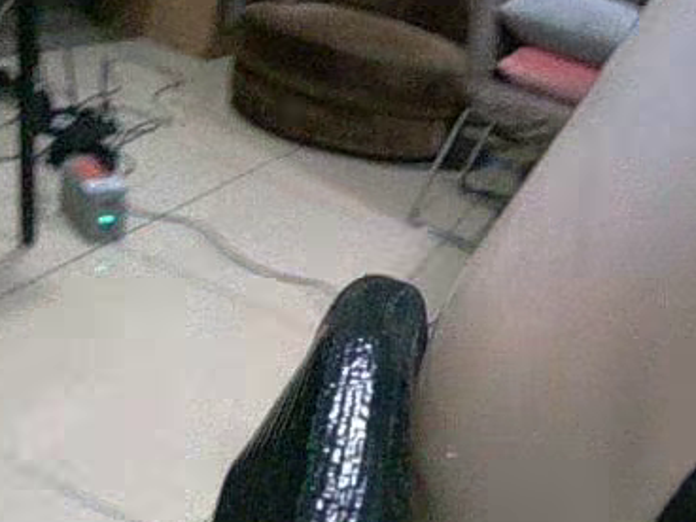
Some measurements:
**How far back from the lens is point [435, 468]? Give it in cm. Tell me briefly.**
In this image, the depth of point [435, 468] is roughly 6.8 centimeters.

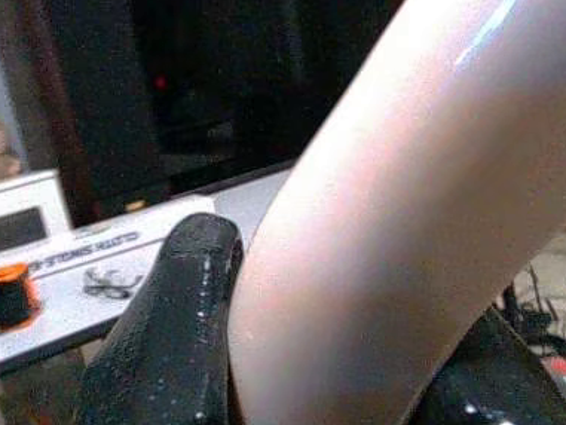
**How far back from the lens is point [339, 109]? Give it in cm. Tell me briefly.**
In this image, the depth of point [339, 109] is roughly 6.5 centimeters.

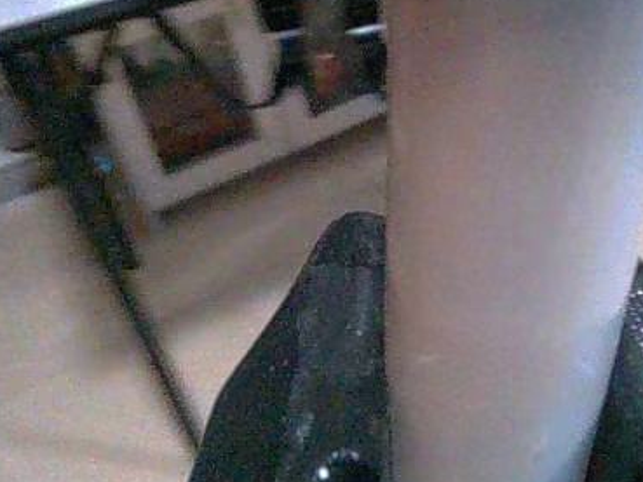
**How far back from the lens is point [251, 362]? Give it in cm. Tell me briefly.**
In this image, the depth of point [251, 362] is roughly 7.2 centimeters.

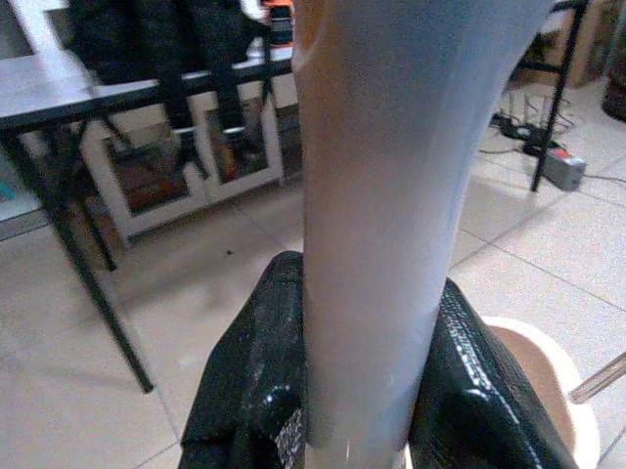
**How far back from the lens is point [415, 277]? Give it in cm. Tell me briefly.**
In this image, the depth of point [415, 277] is roughly 5.4 centimeters.

